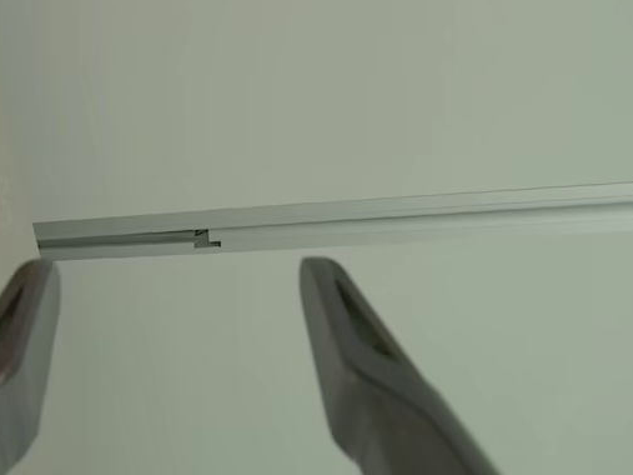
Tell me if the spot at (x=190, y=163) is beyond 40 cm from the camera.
yes
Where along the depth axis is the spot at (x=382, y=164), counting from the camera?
77.0 cm
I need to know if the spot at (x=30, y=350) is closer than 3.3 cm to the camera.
no
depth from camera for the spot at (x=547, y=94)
74.7 cm
